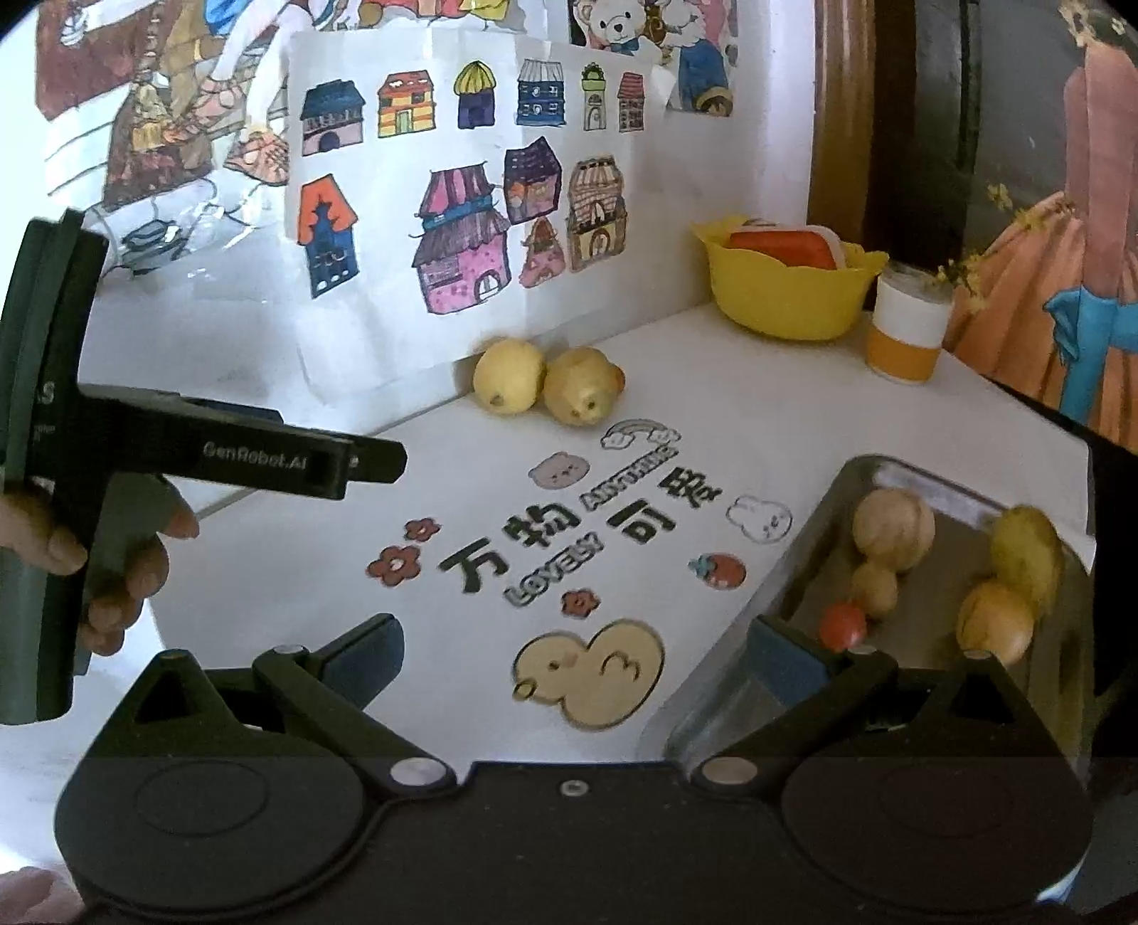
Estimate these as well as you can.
Would the pale round fruit at (x=507, y=373) make it through a 9.4 centimeters-wide passage?
A. No B. Yes
Answer: B
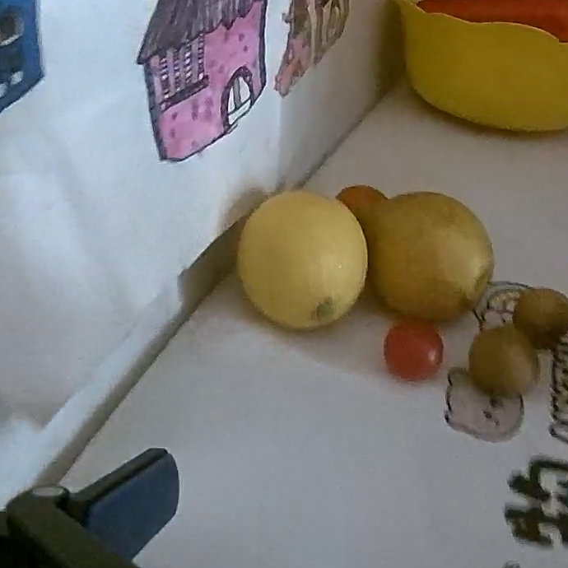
Would the small red tomato at (x=416, y=346) make it through a 5.1 centimeters-wide passage?
A. Yes B. No
Answer: A
